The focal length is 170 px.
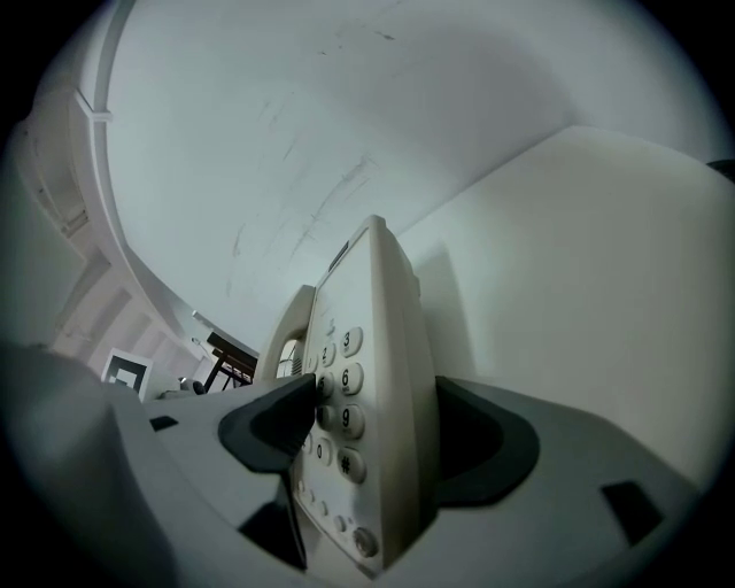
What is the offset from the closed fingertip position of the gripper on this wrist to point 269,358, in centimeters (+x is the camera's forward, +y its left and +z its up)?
(3.0, 8.1, -0.7)

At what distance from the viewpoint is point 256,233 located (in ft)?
1.291

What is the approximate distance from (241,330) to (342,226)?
0.982 metres

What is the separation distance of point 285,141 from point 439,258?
1.088ft

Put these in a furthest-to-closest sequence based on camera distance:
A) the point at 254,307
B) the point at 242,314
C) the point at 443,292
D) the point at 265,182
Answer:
the point at 242,314, the point at 254,307, the point at 265,182, the point at 443,292

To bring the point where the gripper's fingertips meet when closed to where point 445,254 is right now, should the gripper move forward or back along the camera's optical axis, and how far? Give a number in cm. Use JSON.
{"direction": "forward", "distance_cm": 8.6}

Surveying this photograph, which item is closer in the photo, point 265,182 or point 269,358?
point 269,358

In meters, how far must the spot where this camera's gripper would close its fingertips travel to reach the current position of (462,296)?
0.110

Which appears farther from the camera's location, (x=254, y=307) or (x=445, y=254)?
(x=254, y=307)

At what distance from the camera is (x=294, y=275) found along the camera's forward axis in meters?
0.474

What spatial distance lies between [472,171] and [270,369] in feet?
1.230

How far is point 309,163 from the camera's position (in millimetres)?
262

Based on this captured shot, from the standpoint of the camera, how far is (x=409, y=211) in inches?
11.62

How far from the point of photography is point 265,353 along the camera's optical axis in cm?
14.0

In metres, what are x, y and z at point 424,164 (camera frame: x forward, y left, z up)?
(0.234, -0.089, 0.204)

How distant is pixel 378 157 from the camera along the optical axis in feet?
0.791

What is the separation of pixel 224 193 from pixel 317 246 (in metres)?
0.283

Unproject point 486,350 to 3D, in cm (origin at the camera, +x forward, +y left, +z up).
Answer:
(10.6, -8.3, -4.2)

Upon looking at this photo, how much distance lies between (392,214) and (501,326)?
267 mm

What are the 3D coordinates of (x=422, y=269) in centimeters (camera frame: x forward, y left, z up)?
(21.0, -6.6, 2.8)

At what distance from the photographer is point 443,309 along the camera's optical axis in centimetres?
15.4

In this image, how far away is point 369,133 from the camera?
21.6cm

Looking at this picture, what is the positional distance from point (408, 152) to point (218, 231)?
1.785ft

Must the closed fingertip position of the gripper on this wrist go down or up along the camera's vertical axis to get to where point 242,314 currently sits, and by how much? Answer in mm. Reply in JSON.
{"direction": "down", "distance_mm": 57}

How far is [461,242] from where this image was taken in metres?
0.182

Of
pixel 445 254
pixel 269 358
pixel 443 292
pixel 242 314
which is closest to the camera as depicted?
pixel 269 358
